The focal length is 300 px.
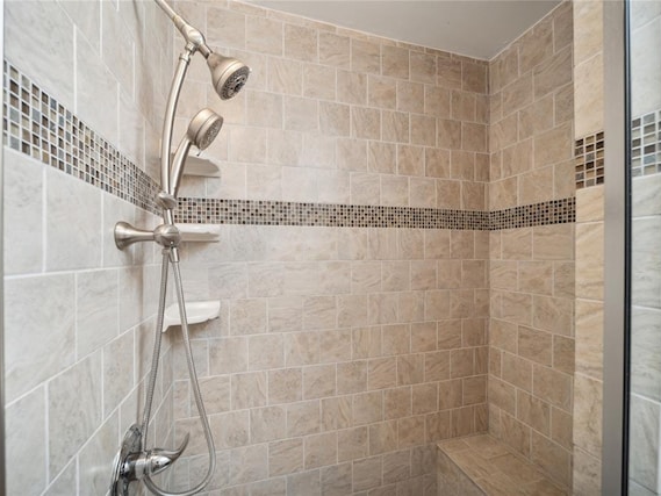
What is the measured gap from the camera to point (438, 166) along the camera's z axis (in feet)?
5.54

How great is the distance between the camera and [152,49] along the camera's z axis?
3.20 ft

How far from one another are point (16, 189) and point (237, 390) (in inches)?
48.1

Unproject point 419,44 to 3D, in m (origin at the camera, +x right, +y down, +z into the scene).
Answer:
(0.48, -1.10, 1.66)

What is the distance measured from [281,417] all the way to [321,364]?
0.30 meters

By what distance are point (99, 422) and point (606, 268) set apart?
1093mm

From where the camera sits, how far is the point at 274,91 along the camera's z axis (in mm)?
1417

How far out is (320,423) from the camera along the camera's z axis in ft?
4.80

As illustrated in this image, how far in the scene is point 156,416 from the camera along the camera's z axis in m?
0.99

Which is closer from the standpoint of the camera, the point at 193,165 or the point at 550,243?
the point at 193,165

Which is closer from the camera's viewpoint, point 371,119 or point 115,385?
point 115,385

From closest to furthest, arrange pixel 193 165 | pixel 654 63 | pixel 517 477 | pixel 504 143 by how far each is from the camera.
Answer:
pixel 654 63 → pixel 193 165 → pixel 517 477 → pixel 504 143

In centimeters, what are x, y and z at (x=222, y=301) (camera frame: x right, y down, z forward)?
(-49, 24, 135)

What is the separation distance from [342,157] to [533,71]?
3.44 feet

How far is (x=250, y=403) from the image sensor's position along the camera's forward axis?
1.37 metres

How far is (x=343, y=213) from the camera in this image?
1523 millimetres

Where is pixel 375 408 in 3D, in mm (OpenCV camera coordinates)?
(229, 820, 1554)

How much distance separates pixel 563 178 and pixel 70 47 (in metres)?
1.74

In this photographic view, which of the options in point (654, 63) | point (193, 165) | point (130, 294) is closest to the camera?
point (654, 63)

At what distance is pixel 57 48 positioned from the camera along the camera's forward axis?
466 mm

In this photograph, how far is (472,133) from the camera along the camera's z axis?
1.75 meters

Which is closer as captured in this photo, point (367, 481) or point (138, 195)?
point (138, 195)

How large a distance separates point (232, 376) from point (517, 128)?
1890 millimetres
